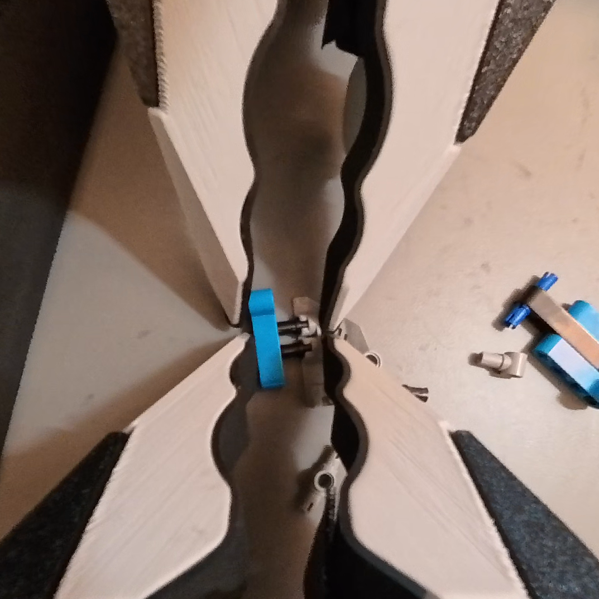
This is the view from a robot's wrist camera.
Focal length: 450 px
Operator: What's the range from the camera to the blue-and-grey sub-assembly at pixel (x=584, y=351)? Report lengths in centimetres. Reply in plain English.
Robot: 15.6 centimetres or so.
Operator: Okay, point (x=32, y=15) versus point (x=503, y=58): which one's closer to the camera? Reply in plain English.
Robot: The closer one is point (x=503, y=58).
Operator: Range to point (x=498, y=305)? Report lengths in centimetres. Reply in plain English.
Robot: Roughly 16.5 centimetres from the viewpoint.
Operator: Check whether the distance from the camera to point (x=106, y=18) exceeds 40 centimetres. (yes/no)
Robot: no
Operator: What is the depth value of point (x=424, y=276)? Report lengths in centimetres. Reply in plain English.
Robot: It's about 16.5 centimetres away.
